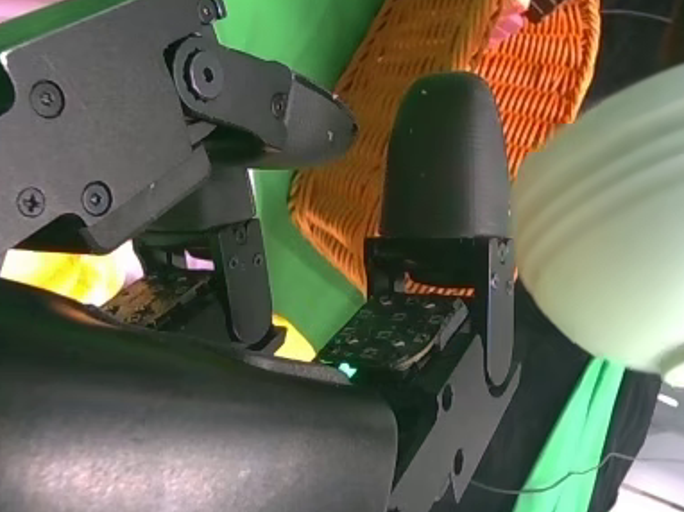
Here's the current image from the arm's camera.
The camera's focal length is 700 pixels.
Q1. Determine whether the surface at column 319, row 274 is located at a distance greater than 100 cm from the camera.
A1. No

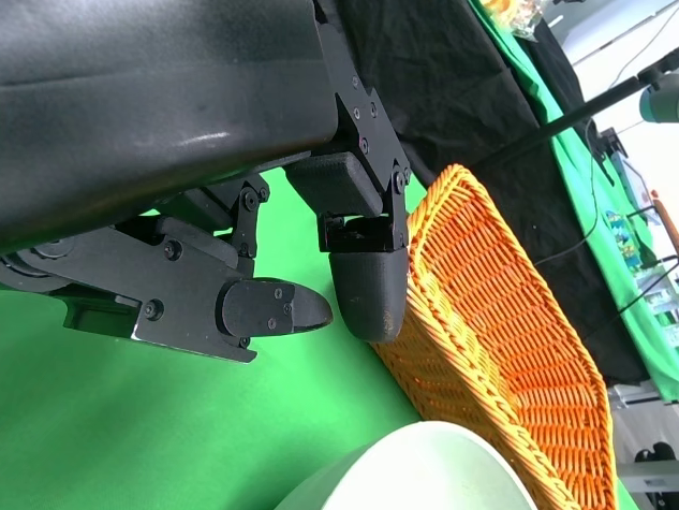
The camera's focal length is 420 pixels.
Q2. Determine whether the surface at column 123, row 437 is located at a distance greater than 8 cm from the camera.
A2. Yes

